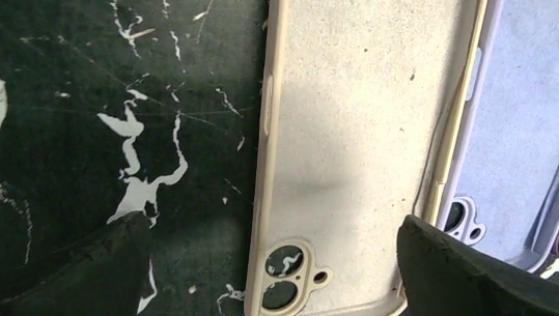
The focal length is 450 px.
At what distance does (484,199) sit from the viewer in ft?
0.648

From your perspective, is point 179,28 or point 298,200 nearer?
point 179,28

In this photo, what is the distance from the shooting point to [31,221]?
0.142 m

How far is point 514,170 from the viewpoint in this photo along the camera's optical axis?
7.75 inches

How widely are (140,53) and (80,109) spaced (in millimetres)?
25

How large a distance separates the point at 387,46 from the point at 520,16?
56mm

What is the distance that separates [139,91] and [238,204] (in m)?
0.053

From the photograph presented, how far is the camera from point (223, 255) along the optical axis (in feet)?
0.558

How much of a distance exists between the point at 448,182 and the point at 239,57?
0.322 ft

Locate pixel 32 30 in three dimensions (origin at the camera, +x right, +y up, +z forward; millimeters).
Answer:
(-68, 35, 124)

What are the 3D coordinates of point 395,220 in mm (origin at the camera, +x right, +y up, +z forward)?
(48, -26, 186)

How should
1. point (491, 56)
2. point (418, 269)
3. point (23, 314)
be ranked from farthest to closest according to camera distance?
1. point (491, 56)
2. point (418, 269)
3. point (23, 314)

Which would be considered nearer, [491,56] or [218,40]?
[218,40]

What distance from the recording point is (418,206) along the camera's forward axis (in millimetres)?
186

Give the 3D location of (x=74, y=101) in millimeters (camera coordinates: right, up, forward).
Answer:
(-61, 17, 133)

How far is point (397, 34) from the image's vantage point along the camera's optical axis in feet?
0.512

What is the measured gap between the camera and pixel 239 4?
139 mm

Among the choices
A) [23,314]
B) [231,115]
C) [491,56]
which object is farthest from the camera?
[491,56]

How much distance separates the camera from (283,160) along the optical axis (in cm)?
15.9

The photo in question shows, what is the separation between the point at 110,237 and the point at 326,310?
0.359ft

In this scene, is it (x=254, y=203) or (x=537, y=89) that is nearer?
(x=254, y=203)

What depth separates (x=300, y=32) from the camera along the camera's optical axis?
0.146m

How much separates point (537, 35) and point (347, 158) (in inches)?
3.52
